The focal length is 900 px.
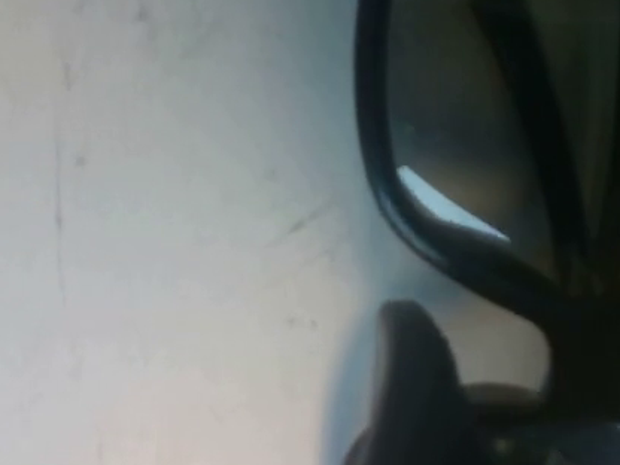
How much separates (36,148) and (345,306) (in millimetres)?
53

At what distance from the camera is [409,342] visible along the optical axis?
3.95 inches

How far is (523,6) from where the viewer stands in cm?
13.1

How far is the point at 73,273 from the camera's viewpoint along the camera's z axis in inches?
5.42

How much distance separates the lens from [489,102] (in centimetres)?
13.4

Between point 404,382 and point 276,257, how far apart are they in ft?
0.18

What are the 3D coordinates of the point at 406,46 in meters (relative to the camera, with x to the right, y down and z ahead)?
(0.014, -0.027, 0.131)

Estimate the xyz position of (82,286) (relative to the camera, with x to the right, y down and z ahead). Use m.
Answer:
(-0.035, 0.008, 0.138)

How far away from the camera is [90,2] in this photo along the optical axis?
12.6 cm

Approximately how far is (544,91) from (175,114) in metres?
0.05

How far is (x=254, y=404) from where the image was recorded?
5.78 inches

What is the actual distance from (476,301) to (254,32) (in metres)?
0.05

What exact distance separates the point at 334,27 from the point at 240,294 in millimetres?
43

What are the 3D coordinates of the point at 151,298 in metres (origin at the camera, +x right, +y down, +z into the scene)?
(-0.025, 0.010, 0.140)

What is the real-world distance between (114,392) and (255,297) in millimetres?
28

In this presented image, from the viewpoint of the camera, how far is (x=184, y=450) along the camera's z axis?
0.15 m

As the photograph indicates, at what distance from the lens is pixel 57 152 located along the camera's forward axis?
13.2cm

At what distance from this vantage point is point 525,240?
140 mm
